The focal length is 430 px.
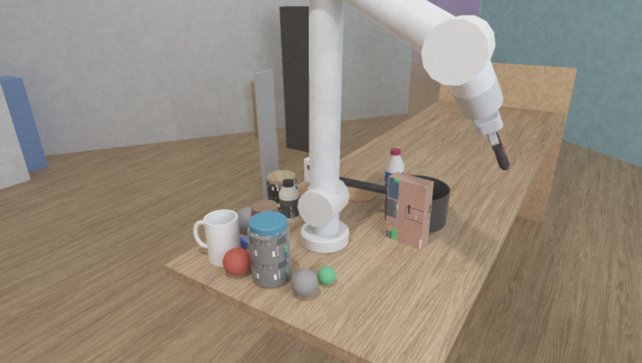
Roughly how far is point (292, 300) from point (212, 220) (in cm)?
28.1

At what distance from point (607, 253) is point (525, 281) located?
0.537m

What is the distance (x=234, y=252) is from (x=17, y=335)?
129.7 cm

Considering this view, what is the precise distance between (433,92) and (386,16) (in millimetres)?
2205

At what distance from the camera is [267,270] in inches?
35.00

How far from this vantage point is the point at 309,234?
1.044 m

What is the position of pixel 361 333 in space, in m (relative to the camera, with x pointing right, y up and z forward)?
(0.074, -0.278, 0.789)

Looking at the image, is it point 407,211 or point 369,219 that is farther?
point 369,219

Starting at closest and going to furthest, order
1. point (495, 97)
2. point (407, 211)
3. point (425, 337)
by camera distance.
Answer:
point (495, 97) < point (425, 337) < point (407, 211)

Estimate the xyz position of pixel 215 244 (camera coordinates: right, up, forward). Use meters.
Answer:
(-0.237, -0.142, 0.965)

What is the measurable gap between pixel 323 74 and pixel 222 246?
437 millimetres

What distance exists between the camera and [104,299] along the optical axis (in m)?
1.847

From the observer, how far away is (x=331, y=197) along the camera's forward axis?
0.987 metres

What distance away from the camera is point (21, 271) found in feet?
6.714

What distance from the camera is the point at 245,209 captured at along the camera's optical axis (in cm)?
110.6

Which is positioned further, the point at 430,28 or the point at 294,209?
the point at 294,209

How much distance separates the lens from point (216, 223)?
1.018m

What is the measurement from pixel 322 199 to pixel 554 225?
1895mm

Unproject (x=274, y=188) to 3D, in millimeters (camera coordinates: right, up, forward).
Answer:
(-130, -20, 1201)

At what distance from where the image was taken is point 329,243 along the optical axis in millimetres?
1017

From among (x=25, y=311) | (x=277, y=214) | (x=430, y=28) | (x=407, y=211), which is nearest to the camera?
(x=430, y=28)

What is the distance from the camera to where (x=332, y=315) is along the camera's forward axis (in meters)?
0.832

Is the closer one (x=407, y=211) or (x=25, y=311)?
(x=407, y=211)
